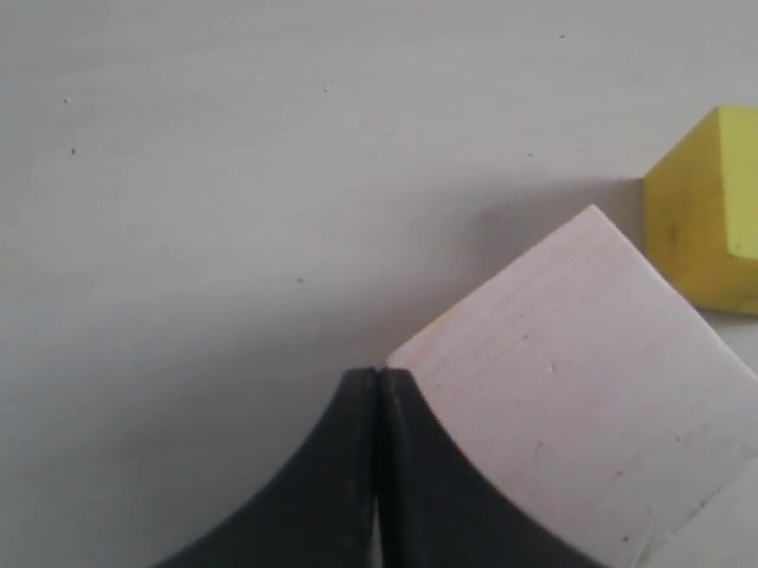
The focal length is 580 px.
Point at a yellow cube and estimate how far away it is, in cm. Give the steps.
Location: (701, 189)
Endpoints: (700, 122), (700, 305)
Apparent size = 305 − 122 = 183 px
True size ≈ 7.4 cm
Distance = focal length × true size / apparent size = 580 × 7.4 / 183 = 23.5 cm
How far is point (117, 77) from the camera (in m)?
0.278
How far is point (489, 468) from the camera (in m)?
0.153
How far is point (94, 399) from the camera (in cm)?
23.0
